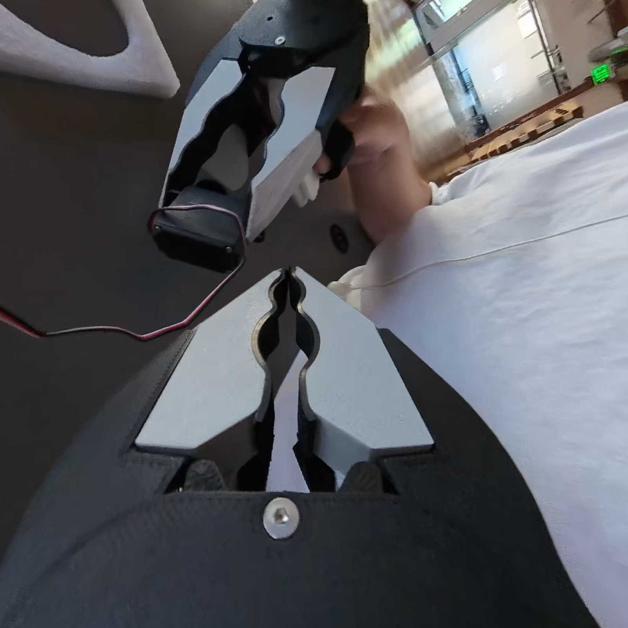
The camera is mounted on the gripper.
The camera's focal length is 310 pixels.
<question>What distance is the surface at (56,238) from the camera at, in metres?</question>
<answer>0.146 metres</answer>
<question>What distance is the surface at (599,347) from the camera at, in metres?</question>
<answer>0.144 metres</answer>
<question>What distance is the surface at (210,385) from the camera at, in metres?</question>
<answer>0.077 metres</answer>
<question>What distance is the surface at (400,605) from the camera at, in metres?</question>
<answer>0.045 metres</answer>
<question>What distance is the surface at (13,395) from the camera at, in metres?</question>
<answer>0.124 metres</answer>
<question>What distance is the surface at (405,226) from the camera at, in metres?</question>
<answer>0.309 metres</answer>
